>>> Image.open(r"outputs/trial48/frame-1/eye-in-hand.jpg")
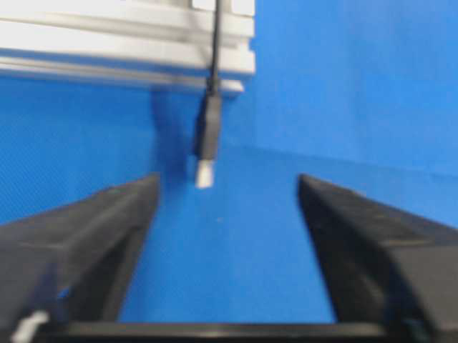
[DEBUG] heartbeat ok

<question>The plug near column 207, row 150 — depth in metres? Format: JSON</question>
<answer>{"value_m": 0.193}</answer>
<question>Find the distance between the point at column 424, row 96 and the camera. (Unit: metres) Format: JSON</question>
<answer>{"value_m": 0.264}</answer>
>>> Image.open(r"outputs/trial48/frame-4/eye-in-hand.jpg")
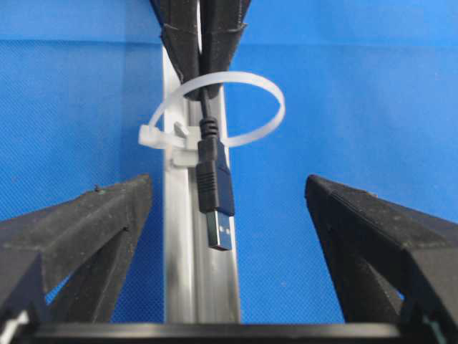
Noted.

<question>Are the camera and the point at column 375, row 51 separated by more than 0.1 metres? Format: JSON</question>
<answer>{"value": true}</answer>
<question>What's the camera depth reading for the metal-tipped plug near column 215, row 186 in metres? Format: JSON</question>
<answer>{"value_m": 0.151}</answer>
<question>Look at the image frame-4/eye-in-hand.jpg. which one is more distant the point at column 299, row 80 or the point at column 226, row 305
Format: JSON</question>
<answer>{"value": "point at column 299, row 80"}</answer>
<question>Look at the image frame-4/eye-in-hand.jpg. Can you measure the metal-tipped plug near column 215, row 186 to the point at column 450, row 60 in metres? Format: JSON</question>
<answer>{"value_m": 0.204}</answer>
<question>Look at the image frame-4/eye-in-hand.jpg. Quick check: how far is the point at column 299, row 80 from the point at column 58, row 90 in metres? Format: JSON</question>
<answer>{"value_m": 0.133}</answer>
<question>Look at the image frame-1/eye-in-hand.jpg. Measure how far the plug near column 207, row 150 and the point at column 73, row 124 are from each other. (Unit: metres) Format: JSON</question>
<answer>{"value_m": 0.064}</answer>
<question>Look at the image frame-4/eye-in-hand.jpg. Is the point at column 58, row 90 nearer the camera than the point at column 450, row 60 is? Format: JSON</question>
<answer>{"value": true}</answer>
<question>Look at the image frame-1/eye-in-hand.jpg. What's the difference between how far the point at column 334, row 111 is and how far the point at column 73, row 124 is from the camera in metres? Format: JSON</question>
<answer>{"value_m": 0.037}</answer>
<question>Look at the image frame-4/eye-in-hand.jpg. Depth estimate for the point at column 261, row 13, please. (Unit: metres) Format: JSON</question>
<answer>{"value_m": 0.282}</answer>
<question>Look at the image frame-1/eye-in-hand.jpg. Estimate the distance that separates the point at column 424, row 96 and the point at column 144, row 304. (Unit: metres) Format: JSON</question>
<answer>{"value_m": 0.194}</answer>
